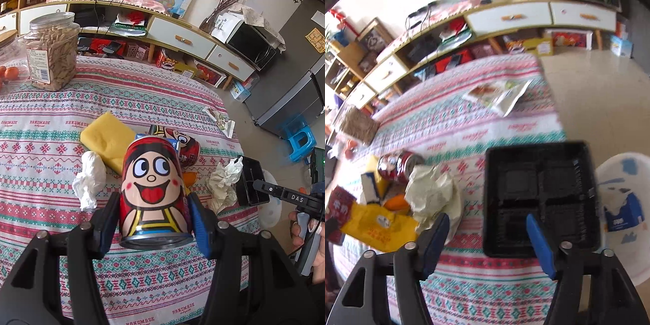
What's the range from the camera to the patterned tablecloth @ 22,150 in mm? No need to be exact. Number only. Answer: 158
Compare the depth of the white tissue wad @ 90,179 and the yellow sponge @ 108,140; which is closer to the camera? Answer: white tissue wad
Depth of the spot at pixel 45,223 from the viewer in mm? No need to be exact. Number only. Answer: 139
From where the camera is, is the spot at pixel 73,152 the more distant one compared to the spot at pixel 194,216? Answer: yes
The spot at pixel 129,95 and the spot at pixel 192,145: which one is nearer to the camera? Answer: spot at pixel 192,145
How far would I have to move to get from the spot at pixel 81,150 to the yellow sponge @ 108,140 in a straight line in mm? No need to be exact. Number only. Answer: 45
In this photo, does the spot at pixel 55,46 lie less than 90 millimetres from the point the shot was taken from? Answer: no
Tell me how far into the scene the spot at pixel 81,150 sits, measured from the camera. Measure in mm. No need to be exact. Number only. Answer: 202
